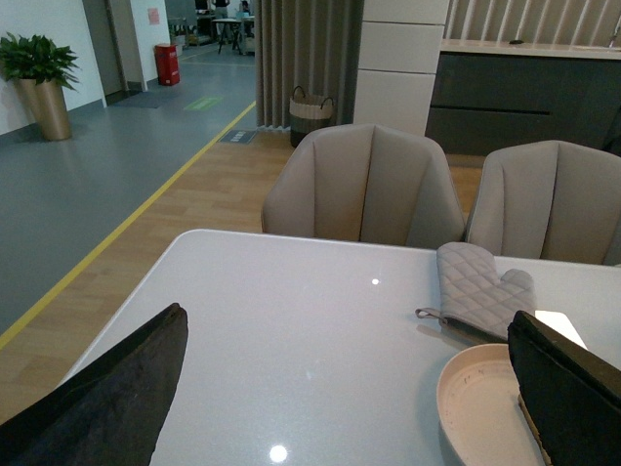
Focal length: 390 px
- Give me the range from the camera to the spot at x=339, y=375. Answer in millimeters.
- Around 511 mm
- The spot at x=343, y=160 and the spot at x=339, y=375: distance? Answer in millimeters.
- Around 545 mm
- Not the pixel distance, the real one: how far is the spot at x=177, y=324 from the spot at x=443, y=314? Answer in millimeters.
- Around 536 mm
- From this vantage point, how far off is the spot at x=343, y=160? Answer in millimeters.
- Around 920 mm
